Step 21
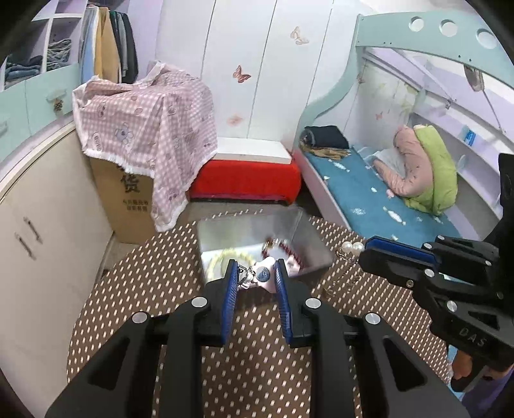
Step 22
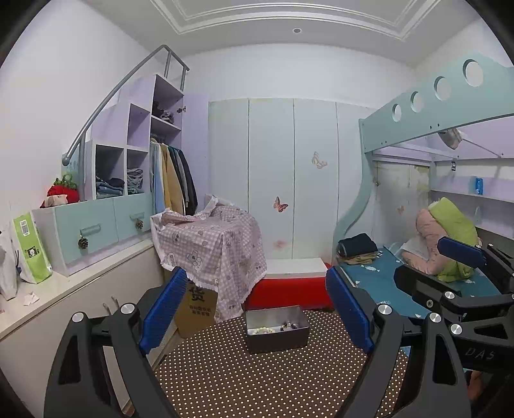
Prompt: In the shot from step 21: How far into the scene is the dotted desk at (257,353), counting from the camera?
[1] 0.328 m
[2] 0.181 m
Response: 2

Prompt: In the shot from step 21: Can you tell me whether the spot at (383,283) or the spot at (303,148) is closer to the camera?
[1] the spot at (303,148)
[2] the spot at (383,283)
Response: 2

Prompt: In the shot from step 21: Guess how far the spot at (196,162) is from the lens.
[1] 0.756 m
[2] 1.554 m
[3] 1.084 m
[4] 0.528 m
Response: 3

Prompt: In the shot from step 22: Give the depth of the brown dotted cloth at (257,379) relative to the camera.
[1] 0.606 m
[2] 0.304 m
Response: 2

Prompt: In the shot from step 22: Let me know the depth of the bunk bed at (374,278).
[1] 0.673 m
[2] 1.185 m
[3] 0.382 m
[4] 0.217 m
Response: 2

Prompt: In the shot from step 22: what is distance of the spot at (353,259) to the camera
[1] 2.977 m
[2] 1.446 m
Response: 2

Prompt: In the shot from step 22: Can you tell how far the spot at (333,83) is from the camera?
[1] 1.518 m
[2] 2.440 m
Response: 1

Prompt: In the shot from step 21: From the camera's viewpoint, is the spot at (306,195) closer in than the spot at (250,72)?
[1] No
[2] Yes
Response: 1

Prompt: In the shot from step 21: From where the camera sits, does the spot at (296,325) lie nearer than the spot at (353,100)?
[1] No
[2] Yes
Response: 2

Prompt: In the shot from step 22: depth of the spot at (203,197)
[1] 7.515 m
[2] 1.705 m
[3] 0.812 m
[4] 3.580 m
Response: 2

